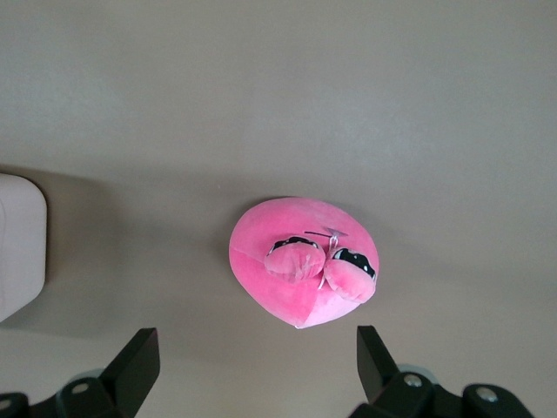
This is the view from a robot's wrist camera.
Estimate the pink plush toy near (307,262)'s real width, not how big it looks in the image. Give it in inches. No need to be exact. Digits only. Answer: 7
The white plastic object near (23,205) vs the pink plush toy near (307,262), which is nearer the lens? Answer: pink plush toy
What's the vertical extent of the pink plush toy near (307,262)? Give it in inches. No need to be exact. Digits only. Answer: 8
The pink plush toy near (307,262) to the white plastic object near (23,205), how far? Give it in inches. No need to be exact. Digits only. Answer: 15
